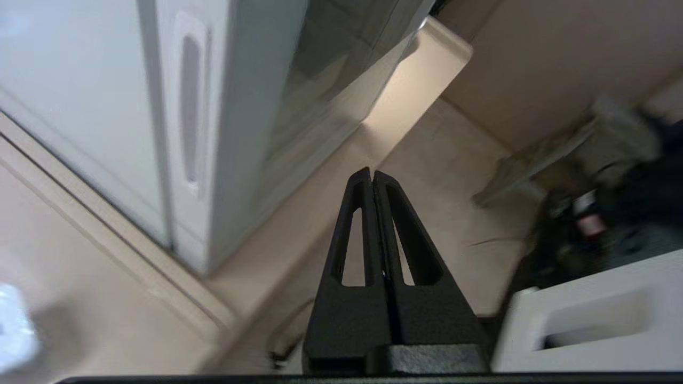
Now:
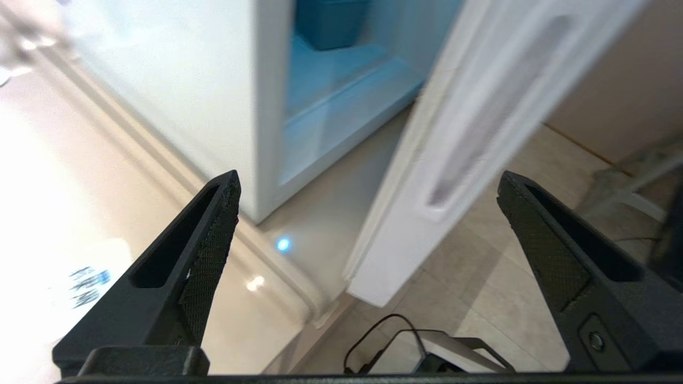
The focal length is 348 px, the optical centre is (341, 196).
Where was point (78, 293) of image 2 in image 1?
out of view
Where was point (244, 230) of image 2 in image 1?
[154, 254]
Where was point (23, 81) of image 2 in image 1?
out of view
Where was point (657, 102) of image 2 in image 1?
[550, 100]
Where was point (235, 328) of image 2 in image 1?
[146, 355]
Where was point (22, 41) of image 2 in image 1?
out of view
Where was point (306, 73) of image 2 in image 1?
hidden
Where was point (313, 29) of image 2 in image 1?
hidden
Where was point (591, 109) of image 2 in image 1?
[500, 102]
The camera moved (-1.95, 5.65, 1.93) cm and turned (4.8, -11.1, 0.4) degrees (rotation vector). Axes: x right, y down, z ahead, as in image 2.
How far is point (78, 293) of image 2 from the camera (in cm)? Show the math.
In image 1: out of view, so can't triangulate
Estimated depth ≈ 31.9 cm
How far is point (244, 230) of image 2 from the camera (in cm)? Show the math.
In image 1: (154, 254)
Lens distortion: small
With the camera's turn undone = (154, 254) rotated by (-4.8, 11.1, -0.4) degrees = (232, 280)
Disparity in y = 280 - 230 = 50 px
Pixels from centre = 280 - 196 = 84 px
Depth = (focal length · move down - pixels from centre · move ahead) / disparity = (348 · 5.65 - 84 · 1.93) / 50 = (1966.2 - 162.12) / 50 = 1804.08 / 50 = 36.1 cm
